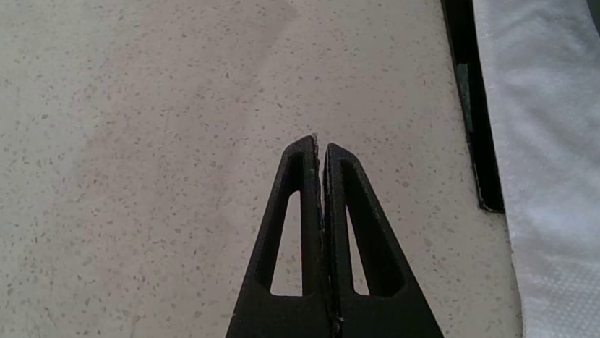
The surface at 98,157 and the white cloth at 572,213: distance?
Roughly 31.5 cm.
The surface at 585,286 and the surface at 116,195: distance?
Roughly 29.7 cm.
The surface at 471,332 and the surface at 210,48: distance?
Roughly 26.9 cm.
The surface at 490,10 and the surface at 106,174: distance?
Roughly 32.3 cm.
